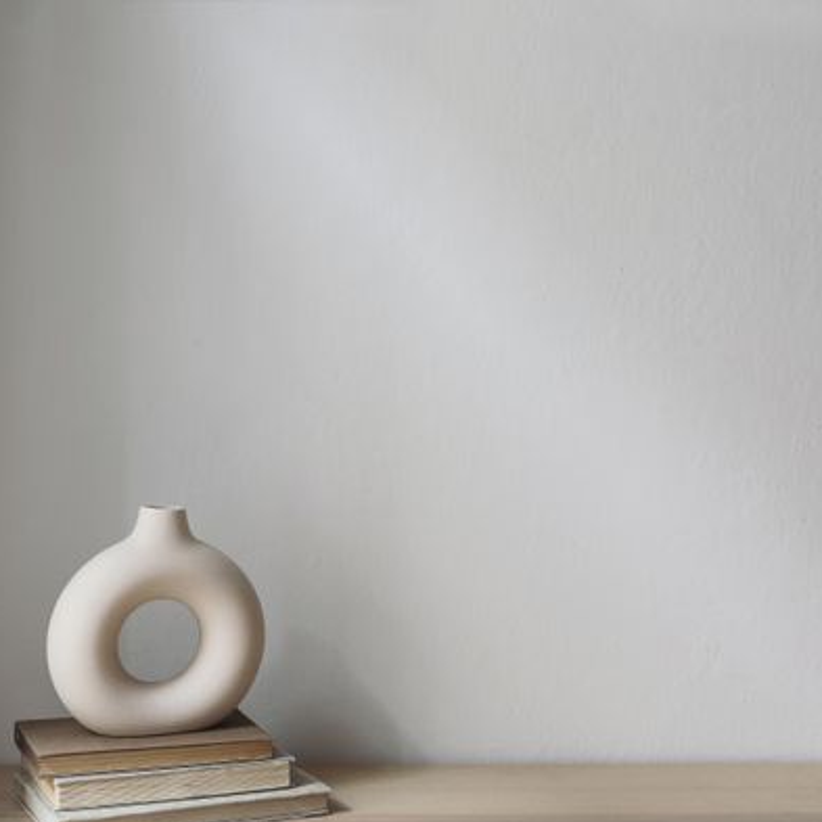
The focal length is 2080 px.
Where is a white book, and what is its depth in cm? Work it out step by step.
Location: (170, 810)
Edge pixels: (32, 818), (325, 802)
Apparent size = √((325 - 32)² + (818 - 802)²) = 293 px
True size ≈ 20.7 cm
Depth = focal length · true size / apparent size = 2080 · 20.7 / 293 = 146.9 cm
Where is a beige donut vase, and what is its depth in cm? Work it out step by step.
Location: (141, 584)
Edge pixels: (86, 726), (214, 549)
Apparent size = √((214 - 86)² + (726 - 549)²) = 218 px
True size ≈ 15.8 cm
Depth = focal length · true size / apparent size = 2080 · 15.8 / 218 = 150.8 cm
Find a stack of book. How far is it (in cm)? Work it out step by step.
Location: (157, 781)
Edge pixels: (15, 781), (325, 785)
Apparent size = √((325 - 15)² + (785 - 781)²) = 310 px
True size ≈ 21.9 cm
Depth = focal length · true size / apparent size = 2080 · 21.9 / 310 = 146.9 cm
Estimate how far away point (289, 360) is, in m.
1.65
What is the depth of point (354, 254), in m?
1.65
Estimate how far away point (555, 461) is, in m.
1.66
